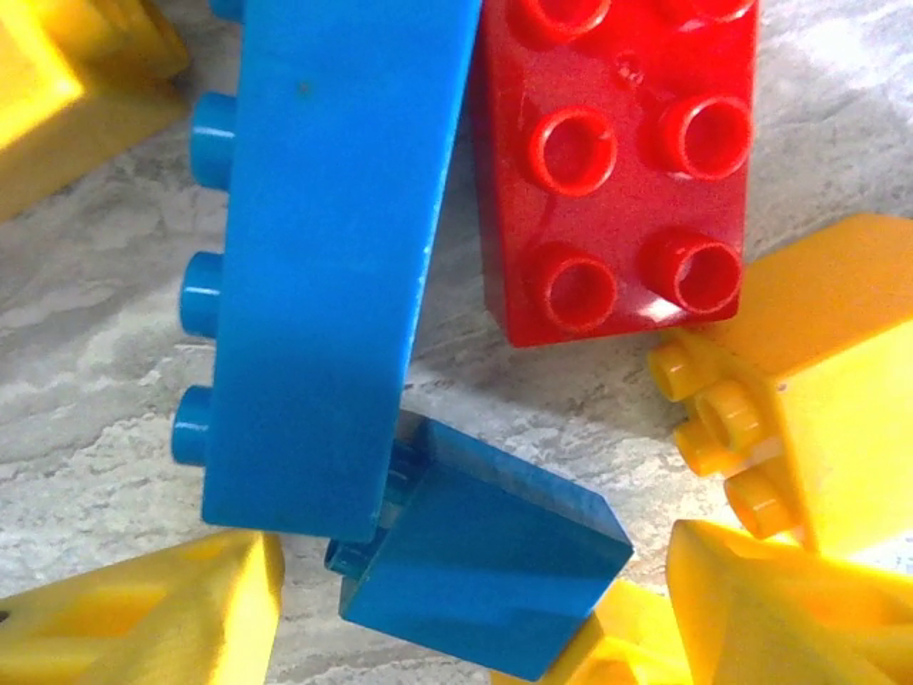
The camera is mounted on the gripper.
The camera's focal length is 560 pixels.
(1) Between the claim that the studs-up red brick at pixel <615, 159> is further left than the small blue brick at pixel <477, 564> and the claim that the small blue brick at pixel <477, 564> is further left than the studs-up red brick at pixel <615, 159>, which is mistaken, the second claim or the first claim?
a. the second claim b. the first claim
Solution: b. the first claim
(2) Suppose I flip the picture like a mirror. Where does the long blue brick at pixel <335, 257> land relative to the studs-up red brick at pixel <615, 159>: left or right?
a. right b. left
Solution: a. right
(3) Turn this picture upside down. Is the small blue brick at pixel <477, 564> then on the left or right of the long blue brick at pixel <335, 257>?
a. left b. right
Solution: a. left
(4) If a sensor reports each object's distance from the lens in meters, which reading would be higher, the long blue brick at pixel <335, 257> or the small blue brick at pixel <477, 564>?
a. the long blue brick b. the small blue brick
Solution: b. the small blue brick
